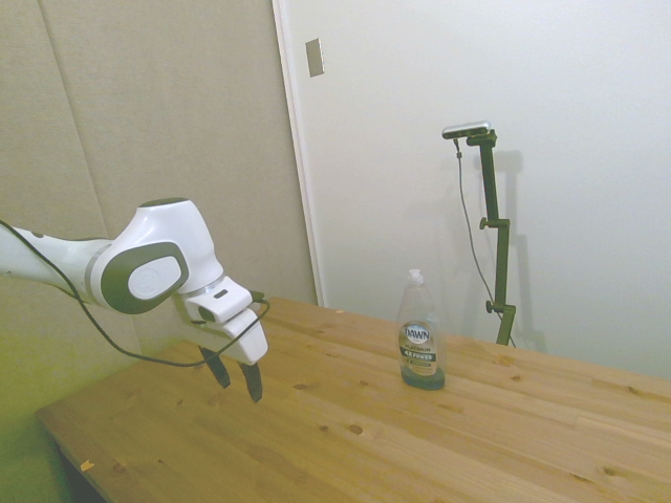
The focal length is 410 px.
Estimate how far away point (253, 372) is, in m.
0.653
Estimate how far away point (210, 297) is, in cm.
59.7
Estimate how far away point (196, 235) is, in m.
0.582
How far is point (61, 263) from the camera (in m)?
0.555
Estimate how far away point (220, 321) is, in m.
0.574
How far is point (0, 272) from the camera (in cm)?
50.3
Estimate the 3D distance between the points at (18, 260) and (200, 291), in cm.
22.1
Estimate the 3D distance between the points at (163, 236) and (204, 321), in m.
0.150
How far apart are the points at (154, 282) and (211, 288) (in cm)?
9.4
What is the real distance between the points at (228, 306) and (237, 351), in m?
0.079
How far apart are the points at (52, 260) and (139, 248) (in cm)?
13.1
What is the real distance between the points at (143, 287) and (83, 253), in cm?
12.2
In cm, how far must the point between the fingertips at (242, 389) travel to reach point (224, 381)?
4.1
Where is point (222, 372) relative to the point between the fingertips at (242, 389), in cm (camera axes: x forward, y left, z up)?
1.5, 3.9, 2.4
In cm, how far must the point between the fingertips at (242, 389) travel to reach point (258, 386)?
5.5
